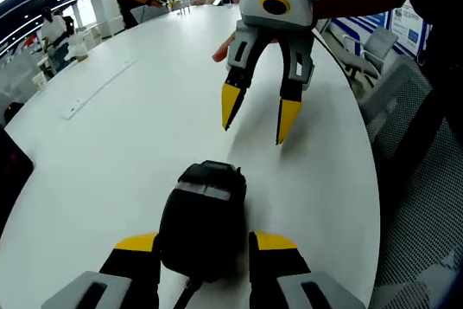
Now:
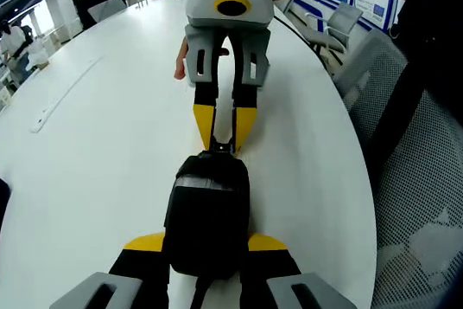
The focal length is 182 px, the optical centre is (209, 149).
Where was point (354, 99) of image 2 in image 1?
[378, 127]
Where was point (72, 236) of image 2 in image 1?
[84, 217]
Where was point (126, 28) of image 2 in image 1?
[167, 32]
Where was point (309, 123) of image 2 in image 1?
[330, 145]
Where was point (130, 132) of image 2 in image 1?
[157, 132]
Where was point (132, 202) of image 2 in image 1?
[147, 195]
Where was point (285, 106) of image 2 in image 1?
[308, 126]
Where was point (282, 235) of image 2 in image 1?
hidden
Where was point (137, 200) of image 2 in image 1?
[153, 194]
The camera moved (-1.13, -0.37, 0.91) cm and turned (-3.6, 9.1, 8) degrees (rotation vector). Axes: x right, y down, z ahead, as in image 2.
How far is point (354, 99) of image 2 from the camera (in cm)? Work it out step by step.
Match in image 1: (378, 127)
Lens distortion: too large to triangulate
Estimated depth ≈ 26.0 cm
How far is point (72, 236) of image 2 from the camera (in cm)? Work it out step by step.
Match in image 1: (84, 217)
Lens distortion: too large to triangulate
Estimated depth ≈ 14.9 cm
